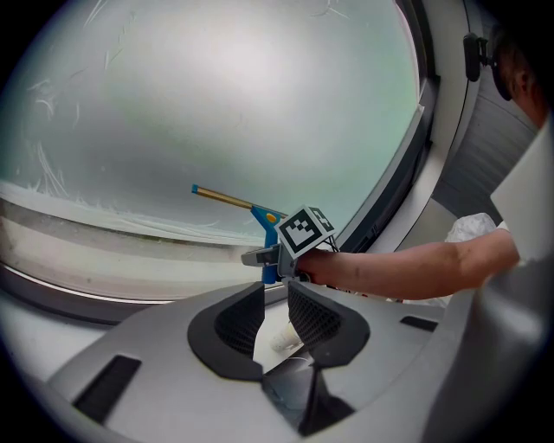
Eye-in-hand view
range delta the spot at <383, 146> minus the spot at <272, 279> (cm) ... 19.7
camera range to the spot at <272, 184> (cm) ... 30.0
the spot at <192, 124> depth value (cm) ... 15.3
distance camera to the spot at <195, 209> (cm) ... 23.9
the spot at <326, 197> distance to camera (cm) ... 44.8
